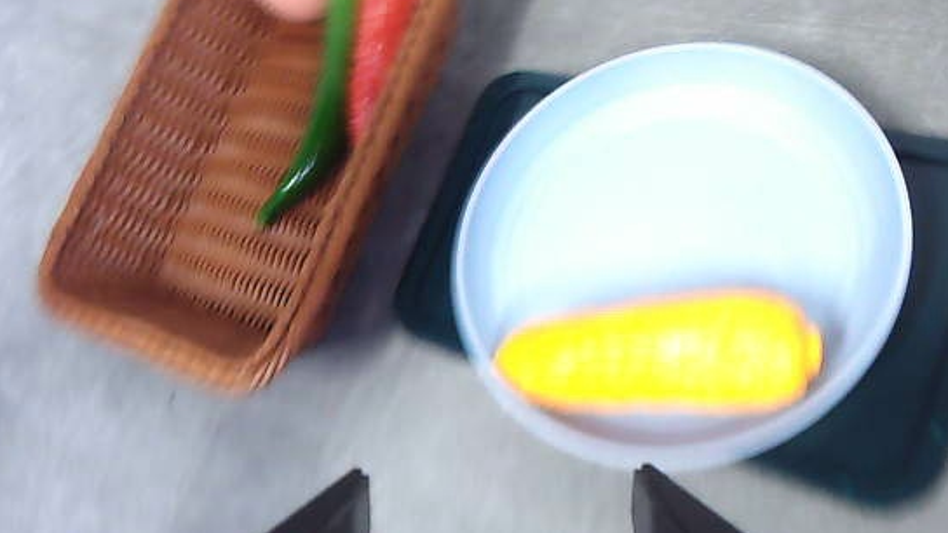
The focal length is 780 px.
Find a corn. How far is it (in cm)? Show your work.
Position in the image: (659, 352)
Endpoints: (496, 369), (821, 347)
Size in the image = sqrt((821 - 496)**2 + (369 - 347)**2) = 326 px
True size ~ 13.5 cm
Depth = focal length * true size / size in the image = 780 * 13.5 / 326 = 32.3 cm
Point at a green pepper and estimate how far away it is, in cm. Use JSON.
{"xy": [319, 124], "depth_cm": 44.4}
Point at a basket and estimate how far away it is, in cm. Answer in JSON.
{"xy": [190, 169], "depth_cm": 50.4}
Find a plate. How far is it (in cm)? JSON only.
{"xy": [694, 169], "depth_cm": 37.9}
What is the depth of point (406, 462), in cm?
40.0
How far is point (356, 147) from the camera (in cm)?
39.9
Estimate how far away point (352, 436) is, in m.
0.417
